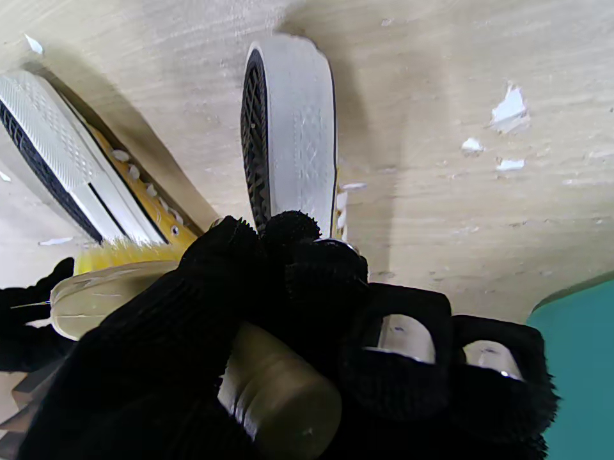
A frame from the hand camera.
Operator: which one closer to camera, pixel (134, 286) or pixel (201, 123)?
Robot: pixel (134, 286)
Operator: How far is the pale wooden handle at pixel (274, 390) from me, looking through this camera? [mm] Roughly is fine.
Robot: approximately 69 millimeters
Operator: Estimate how far the pale wooden handle at pixel (274, 390) lies from pixel (430, 391) in the physical scene. [mm] Roughly is fine.
Robot: approximately 30 millimeters
Operator: Depth to pixel (351, 368), please. [mm] Roughly is fine.
Robot: approximately 68 millimeters
Operator: Need depth of pixel (31, 138) from the camera. [mm] Roughly is fine.
Robot: approximately 211 millimeters
Operator: Pixel (574, 396) — depth? [mm] Roughly is fine.
Robot: approximately 200 millimeters
